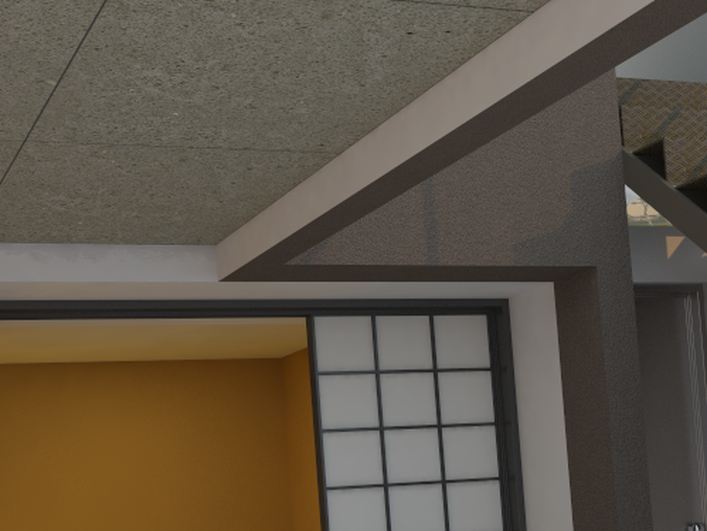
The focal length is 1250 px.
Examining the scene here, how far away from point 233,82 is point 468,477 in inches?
120

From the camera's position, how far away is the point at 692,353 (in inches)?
240

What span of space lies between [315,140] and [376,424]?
2166 mm

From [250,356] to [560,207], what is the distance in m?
3.37

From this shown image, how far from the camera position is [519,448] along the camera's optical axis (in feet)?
19.3

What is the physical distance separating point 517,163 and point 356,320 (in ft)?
3.32

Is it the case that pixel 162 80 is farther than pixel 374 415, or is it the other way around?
pixel 374 415

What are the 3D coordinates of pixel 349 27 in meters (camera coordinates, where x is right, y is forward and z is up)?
(-0.02, 3.06, 0.54)

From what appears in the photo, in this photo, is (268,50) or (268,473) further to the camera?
(268,473)

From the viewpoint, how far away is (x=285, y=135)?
3785 mm

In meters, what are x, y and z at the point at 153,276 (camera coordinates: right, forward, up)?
(-0.78, 4.93, -0.04)

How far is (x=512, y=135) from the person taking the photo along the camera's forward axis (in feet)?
17.7

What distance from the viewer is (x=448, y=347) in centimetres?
597

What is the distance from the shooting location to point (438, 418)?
585cm

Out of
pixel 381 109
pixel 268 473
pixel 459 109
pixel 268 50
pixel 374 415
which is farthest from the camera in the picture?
pixel 268 473

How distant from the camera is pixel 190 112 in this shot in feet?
11.5

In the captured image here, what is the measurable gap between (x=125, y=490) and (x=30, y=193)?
4142 mm

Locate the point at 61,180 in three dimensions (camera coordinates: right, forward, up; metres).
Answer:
(-0.92, 3.99, 0.27)

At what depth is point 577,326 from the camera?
555 centimetres

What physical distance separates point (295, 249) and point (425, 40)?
1.55 m

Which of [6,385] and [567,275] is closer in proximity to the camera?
[567,275]

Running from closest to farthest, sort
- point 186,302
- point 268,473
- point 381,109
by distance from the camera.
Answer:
point 381,109 < point 186,302 < point 268,473

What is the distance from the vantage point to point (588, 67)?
3.05 m
